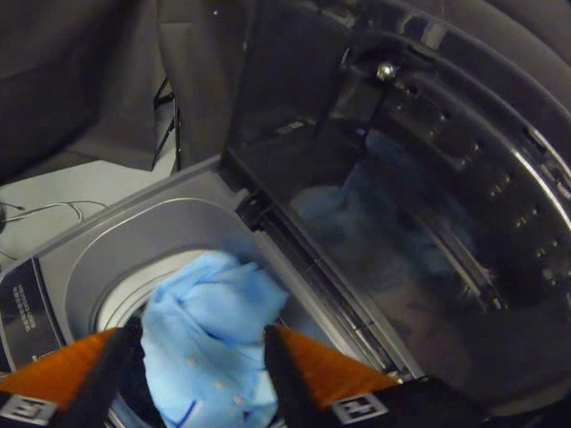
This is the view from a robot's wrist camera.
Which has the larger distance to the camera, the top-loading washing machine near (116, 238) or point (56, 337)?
The top-loading washing machine near (116, 238).
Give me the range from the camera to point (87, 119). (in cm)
85.9 centimetres.
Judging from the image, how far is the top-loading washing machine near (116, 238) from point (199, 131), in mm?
659 millimetres.
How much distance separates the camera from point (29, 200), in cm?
97.5 centimetres.
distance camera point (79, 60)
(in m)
0.639 metres.
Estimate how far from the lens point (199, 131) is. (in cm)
83.0 centimetres.
